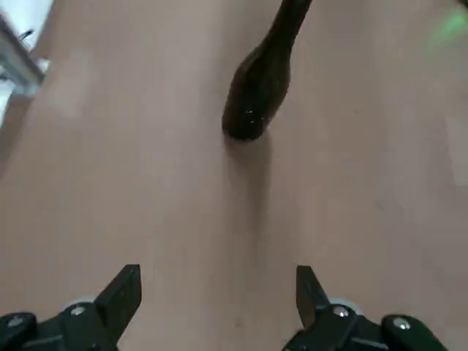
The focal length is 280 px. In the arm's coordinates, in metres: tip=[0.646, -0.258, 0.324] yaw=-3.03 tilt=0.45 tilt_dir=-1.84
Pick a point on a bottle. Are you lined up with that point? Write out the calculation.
Bottle: at (260, 82)
Going straight down, the gripper lands at: (198, 266)
Error right in the picture: about 0.071 m
Error up in the picture: about 0.244 m
Picture right, in the arm's axes = (cos(yaw), sin(yaw)) = (cos(-3.03), sin(-3.03)) = (-0.994, -0.111)
Picture up, in the arm's axes = (-sin(yaw), cos(yaw)) = (0.111, -0.994)
Move = error right * picture right + error up * picture up = 0.071 * (-0.994, -0.111) + 0.244 * (0.111, -0.994) = (-0.043, -0.250) m
New position = tip + move = (0.646, -0.258) + (-0.043, -0.250) = (0.603, -0.508) m
Length of the move = sqrt((-0.043)^2 + (-0.250)^2) = 0.254 m
Lined up (within 0.02 m)? 0.254 >= 0.02, so no
